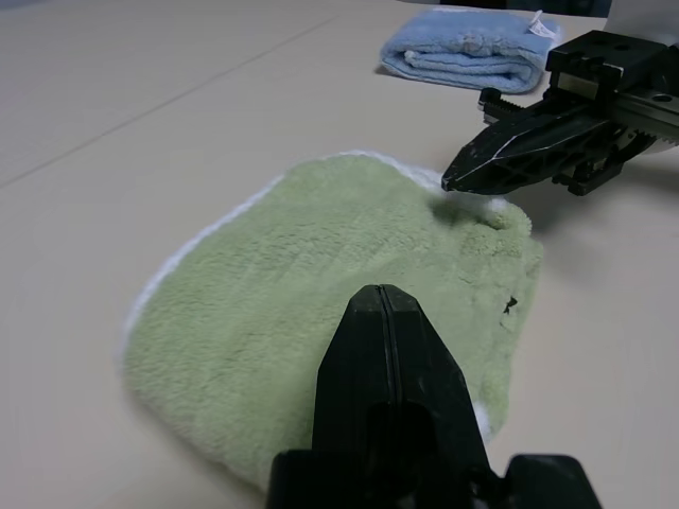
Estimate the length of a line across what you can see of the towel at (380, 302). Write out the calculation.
True span ≈ 18.6 cm
Opposite edges: (123, 362), (537, 267)
Apparent span = √((537 - 123)² + (362 - 267)²) = 425 px
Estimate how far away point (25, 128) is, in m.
0.407
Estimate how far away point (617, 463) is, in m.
0.162
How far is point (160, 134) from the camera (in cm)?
38.4
